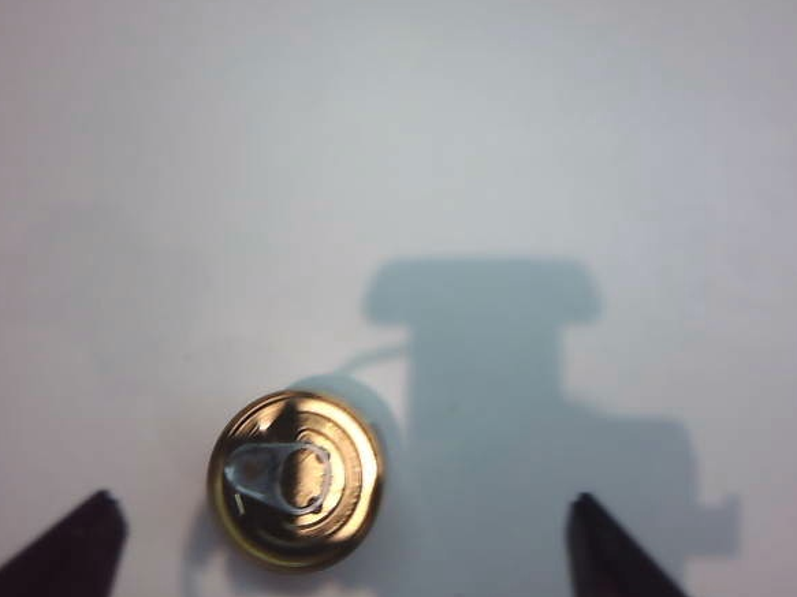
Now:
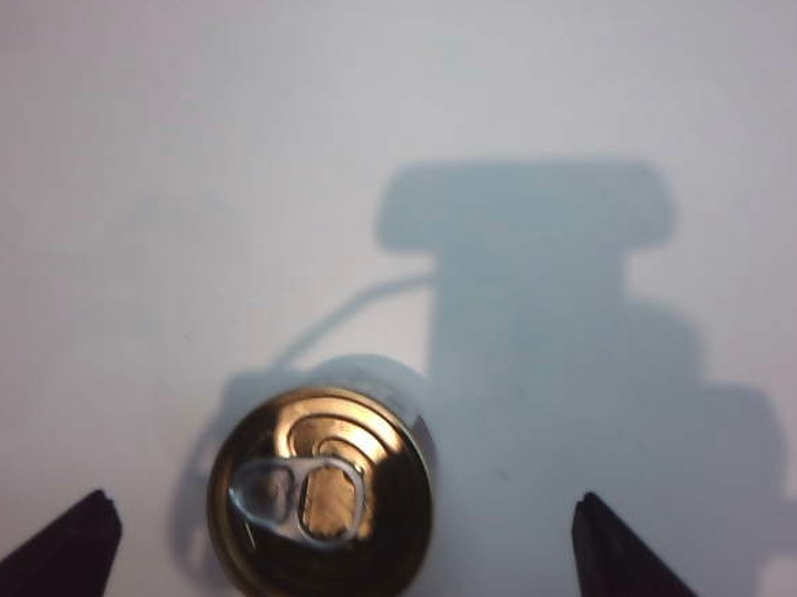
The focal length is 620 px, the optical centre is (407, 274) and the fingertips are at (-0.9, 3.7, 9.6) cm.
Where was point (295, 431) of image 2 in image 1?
[280, 422]
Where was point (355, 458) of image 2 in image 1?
[326, 445]
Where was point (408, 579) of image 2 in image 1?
[358, 541]
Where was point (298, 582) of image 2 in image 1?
[274, 540]
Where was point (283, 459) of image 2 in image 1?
[269, 443]
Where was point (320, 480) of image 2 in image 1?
[297, 460]
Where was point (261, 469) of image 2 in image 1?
[251, 451]
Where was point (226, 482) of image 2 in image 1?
[222, 461]
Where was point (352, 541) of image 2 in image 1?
[318, 508]
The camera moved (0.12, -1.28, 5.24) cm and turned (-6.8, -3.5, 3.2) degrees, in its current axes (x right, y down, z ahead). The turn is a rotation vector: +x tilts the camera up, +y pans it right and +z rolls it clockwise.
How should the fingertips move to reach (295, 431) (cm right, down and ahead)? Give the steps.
Same point in image 1: (280, 422)
Lens distortion: small
With the camera's turn undone = (280, 422) rotated by (6.8, 3.5, -3.2) degrees = (327, 351)
Disparity in y = 351 - 431 = -80 px
Pixels from centre = 351 - 274 = 77 px
Depth = (focal length · move down - pixels from centre · move ahead) / disparity = (620 · (-1.28) - 77 · 5.24) / (-80) = (-793.6 - 403.48) / (-80) = -1197.08 / (-80) = 15.0 cm
Right of the camera = (x - centre x) · depth / focal length = (295 - 407) · 15.0 / 620 = -2.7 cm
Down from the camera = (y - centre y) · depth / focal length = (431 - 274) · 15.0 / 620 = 3.8 cm
From the fingertips = (right, down, depth) - fingertips = (-2.7, 3.8, 15.0) - (-0.9, 3.7, 9.6) = (-1.8, 0.1, 5.4) cm
Between the fingers? no
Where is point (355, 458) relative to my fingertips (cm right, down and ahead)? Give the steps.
Same point in image 1: (326, 445)
Lens distortion: small
With the camera's turn undone = (326, 445) rotated by (6.8, 3.5, -3.2) degrees = (373, 370)
Disparity in y = 370 - 458 = -88 px
Pixels from centre = 370 - 274 = 96 px
Depth = (focal length · move down - pixels from centre · move ahead) / disparity = (620 · (-1.28) - 96 · 5.24) / (-88) = (-793.6 - 503.04) / (-88) = -1296.64 / (-88) = 14.7 cm
Right of the camera = (x - centre x) · depth / focal length = (355 - 407) · 14.7 / 620 = -1.2 cm
Down from the camera = (y - centre y) · depth / focal length = (458 - 274) · 14.7 / 620 = 4.4 cm
From the fingertips = (right, down, depth) - fingertips = (-1.2, 4.4, 14.7) - (-0.9, 3.7, 9.6) = (-0.3, 0.7, 5.1) cm
Between the fingers? no
